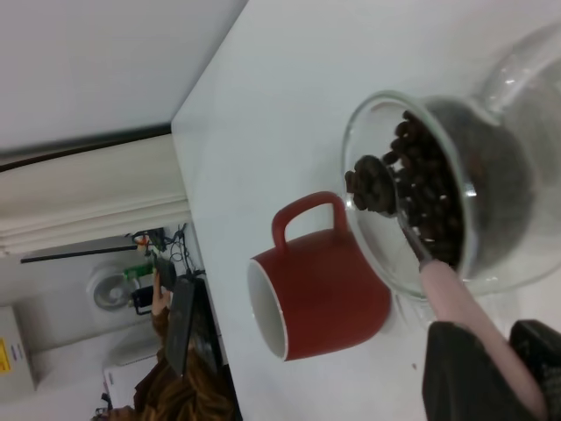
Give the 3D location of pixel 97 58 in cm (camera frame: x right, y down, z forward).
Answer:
(-19.6, -17.3, 59.3)

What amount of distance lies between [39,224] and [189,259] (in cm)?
65.2

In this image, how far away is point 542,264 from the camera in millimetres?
252

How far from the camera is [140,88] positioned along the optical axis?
0.731 meters

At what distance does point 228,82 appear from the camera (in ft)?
2.025

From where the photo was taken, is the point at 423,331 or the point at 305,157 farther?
the point at 305,157

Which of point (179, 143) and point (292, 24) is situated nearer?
point (292, 24)

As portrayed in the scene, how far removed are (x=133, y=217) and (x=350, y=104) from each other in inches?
25.93

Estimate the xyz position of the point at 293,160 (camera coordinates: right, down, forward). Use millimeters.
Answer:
(16, -52, 498)

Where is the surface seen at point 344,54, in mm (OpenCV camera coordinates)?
(48, -112, 373)

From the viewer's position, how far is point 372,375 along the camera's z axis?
45.4cm

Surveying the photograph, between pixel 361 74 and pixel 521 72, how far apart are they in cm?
17.9

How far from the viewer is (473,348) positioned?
0.355 feet

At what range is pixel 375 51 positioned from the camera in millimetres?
340

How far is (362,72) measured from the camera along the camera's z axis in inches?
14.12

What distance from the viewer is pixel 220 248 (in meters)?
0.845

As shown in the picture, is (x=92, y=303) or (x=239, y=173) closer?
(x=239, y=173)

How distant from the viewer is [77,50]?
22.05 inches

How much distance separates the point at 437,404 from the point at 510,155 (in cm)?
11.8

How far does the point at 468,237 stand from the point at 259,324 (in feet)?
0.815

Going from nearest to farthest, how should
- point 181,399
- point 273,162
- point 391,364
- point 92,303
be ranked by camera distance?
point 391,364 < point 273,162 < point 181,399 < point 92,303

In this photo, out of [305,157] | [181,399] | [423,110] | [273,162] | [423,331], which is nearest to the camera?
[423,110]

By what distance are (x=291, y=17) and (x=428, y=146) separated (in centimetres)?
26.0
